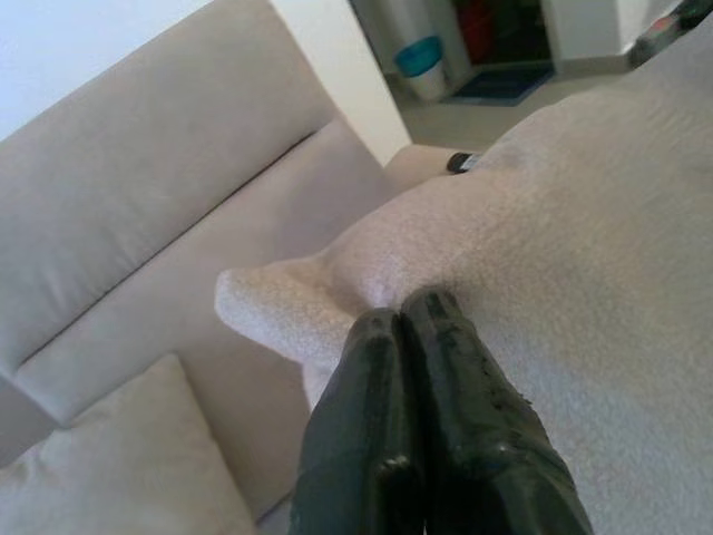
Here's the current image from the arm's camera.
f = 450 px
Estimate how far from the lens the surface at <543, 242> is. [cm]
The depth is 10.8 centimeters.
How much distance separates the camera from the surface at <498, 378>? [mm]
68 millimeters from the camera.
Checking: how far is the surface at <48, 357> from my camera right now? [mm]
Depth: 600 millimeters.
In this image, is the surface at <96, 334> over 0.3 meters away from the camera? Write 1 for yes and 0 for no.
1
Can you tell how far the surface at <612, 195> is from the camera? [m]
About 0.121 meters from the camera.
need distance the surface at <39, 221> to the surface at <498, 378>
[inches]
Best guess: 25.6 inches.
